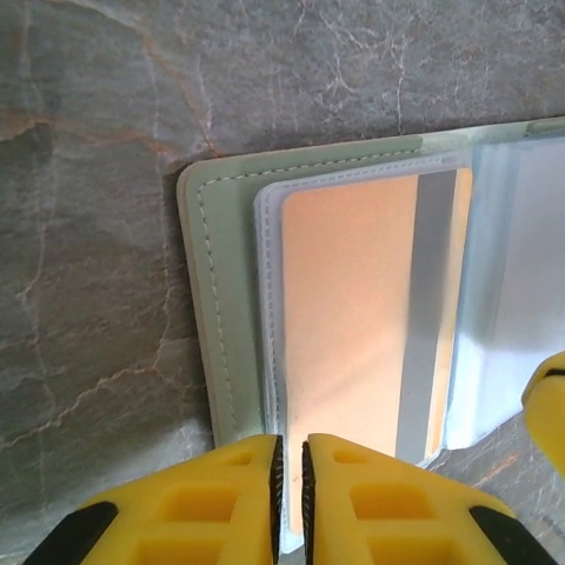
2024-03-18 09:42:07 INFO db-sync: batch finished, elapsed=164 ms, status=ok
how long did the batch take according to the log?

it took 164 ms.

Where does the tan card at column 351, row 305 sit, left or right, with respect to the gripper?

right

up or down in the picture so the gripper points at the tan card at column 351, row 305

up

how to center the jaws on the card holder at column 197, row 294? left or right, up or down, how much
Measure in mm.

left: 18 and up: 31

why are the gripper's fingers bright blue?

they're yellow, not blue

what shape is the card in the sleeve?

it's a rectangle.

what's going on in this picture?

a yellow gripper is reaching toward an open green card holder with clear plastic sleeves and a tan card inside, lying on a grey stone-look surface.

